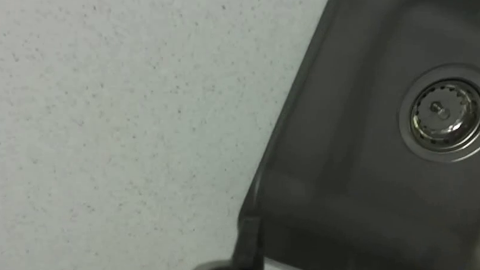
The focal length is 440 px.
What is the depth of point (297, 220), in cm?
52.8
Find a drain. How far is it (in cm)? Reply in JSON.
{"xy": [448, 108], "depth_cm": 50.5}
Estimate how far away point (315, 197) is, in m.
0.53
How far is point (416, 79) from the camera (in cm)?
47.3
